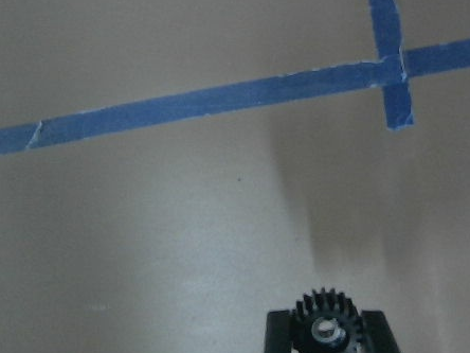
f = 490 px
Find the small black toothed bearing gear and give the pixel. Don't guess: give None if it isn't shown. x=326, y=331
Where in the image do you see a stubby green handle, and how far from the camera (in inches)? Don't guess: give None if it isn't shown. None
